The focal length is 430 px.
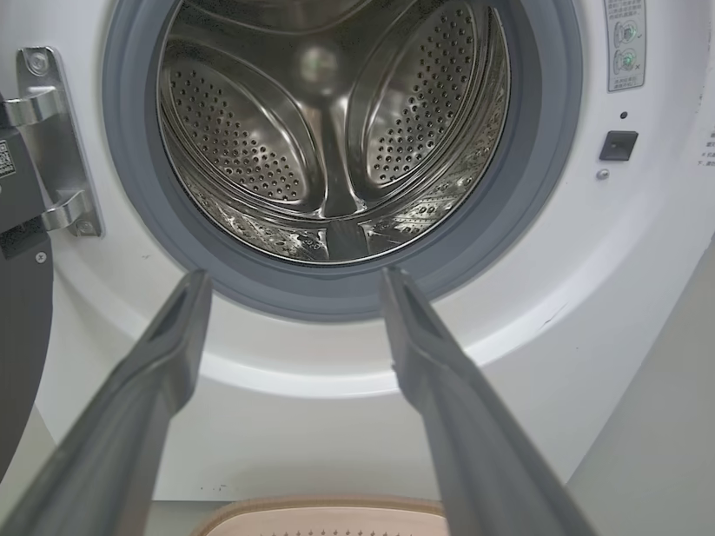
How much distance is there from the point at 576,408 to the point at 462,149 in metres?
0.420

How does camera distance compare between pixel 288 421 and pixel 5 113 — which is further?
pixel 288 421

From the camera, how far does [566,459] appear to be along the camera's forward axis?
53.9cm

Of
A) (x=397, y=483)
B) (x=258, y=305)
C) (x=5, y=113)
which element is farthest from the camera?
(x=397, y=483)

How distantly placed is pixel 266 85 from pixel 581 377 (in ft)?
1.832

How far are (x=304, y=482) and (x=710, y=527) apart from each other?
0.527 m

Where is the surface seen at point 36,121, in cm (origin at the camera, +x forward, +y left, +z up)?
(25.3, 20.9, 9.6)

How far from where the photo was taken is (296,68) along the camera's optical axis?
0.630 m

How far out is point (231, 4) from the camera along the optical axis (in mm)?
563

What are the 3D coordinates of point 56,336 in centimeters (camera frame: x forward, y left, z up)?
(36.0, 27.3, -6.3)

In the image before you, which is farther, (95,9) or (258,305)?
(258,305)

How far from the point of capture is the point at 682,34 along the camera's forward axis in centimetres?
29.4

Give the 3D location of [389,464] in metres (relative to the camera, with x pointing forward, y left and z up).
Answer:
(0.511, -0.036, -0.228)

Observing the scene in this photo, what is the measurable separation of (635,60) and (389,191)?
1.568 feet

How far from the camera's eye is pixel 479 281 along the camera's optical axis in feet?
1.320

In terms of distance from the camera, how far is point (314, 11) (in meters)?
0.588

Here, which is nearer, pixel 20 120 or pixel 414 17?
pixel 20 120

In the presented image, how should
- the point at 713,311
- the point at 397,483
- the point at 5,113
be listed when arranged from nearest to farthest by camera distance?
the point at 5,113, the point at 397,483, the point at 713,311

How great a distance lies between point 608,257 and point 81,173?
0.430 m

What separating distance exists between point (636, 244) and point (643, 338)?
0.116m

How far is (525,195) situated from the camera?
0.356 meters

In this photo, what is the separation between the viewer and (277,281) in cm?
40.3

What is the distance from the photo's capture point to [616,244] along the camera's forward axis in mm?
376
